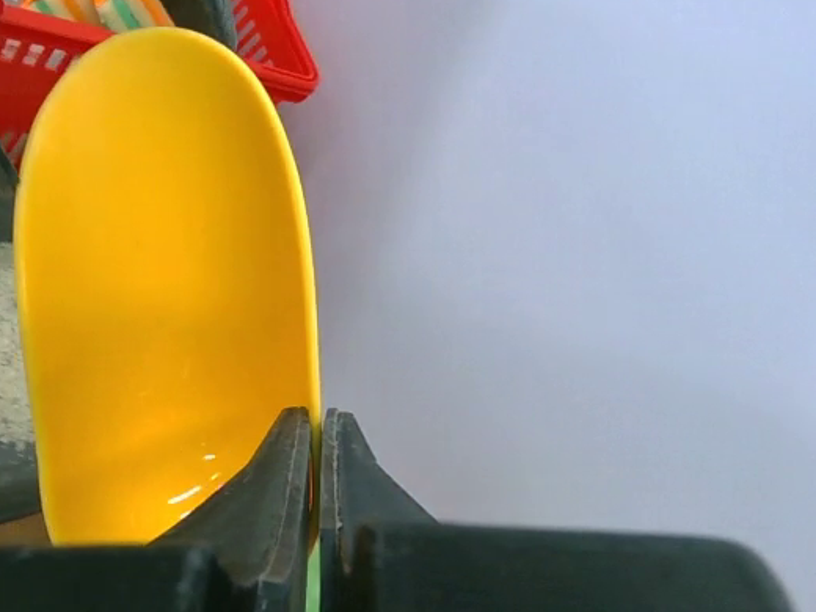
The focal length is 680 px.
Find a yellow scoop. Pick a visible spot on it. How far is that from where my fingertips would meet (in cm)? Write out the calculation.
Where the fingertips would meet: pixel (285, 431), depth ≈ 14.9 cm
Yellow scoop: pixel (157, 276), depth ≈ 15.0 cm
Ahead = object depth - fingertip depth = 15.0 - 14.9 = 0.1 cm
Right of the fingertips ≈ -2.8 cm
Down from the fingertips ≈ -3.4 cm
Distance = √(ahead² + right² + down²) = √(0.1² + (-2.8)² + (-3.4)²) = 4.4 cm
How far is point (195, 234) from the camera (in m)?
0.14
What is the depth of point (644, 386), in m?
0.49
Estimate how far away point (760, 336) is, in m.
0.45
